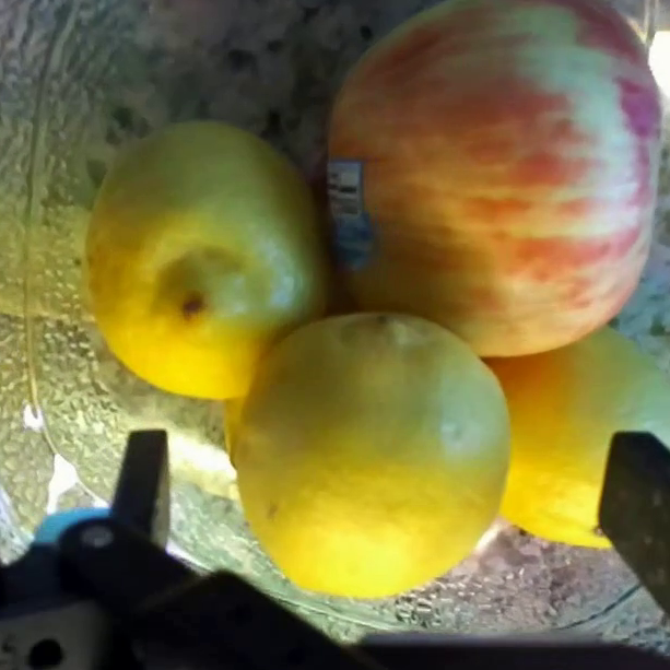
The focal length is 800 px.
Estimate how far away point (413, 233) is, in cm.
16.4
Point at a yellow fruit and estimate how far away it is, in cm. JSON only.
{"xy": [203, 247], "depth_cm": 17.3}
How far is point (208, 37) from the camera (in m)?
0.22
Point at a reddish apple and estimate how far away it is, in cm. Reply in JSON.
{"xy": [500, 107], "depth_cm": 15.0}
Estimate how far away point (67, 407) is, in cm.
24.8
